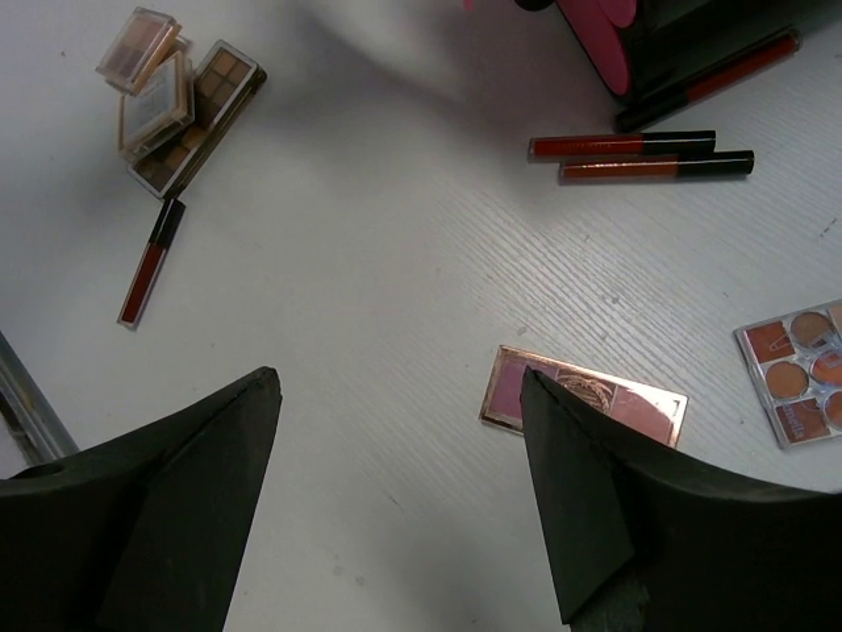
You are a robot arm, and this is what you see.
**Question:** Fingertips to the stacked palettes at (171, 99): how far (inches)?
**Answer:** About 13.8 in.

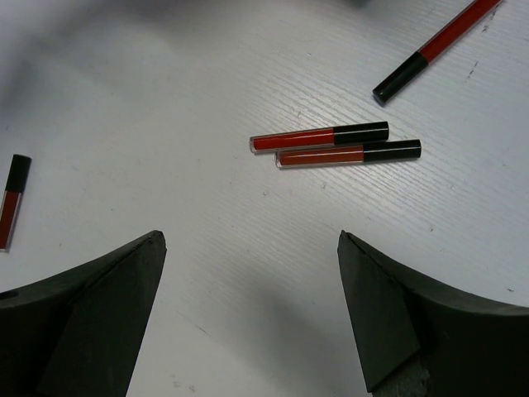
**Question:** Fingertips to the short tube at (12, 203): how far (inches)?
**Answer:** About 12.4 in.

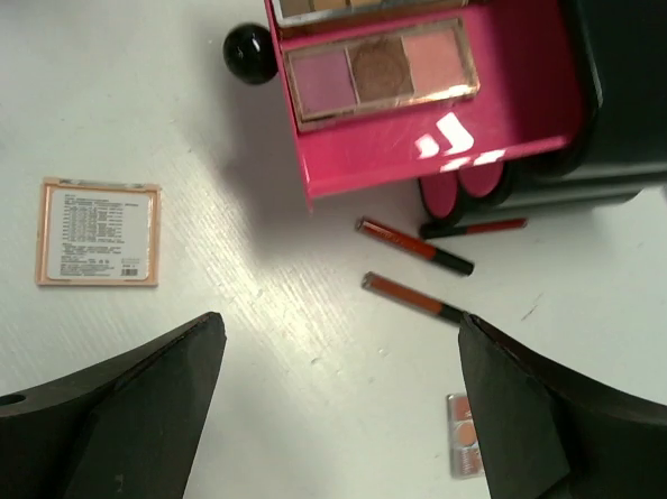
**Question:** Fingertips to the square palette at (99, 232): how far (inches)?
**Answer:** About 8.9 in.

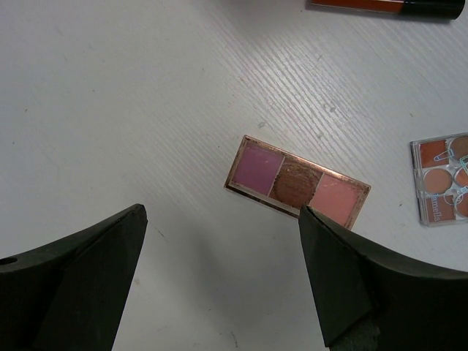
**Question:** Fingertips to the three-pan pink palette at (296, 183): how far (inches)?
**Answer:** About 3.9 in.

